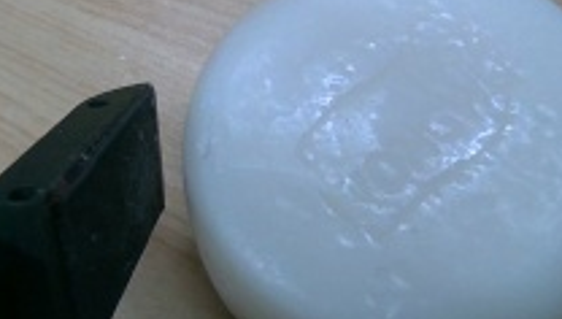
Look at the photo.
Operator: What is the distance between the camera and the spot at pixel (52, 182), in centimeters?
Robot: 6.8 centimeters
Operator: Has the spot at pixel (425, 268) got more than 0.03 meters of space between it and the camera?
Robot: yes
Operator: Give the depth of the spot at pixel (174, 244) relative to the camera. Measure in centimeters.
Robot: 11.1 centimeters
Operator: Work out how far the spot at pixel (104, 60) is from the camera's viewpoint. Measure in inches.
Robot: 5.1 inches
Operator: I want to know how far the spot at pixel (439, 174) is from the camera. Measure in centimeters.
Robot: 7.2 centimeters
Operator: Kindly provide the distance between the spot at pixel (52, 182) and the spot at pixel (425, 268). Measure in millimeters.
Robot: 43 millimeters
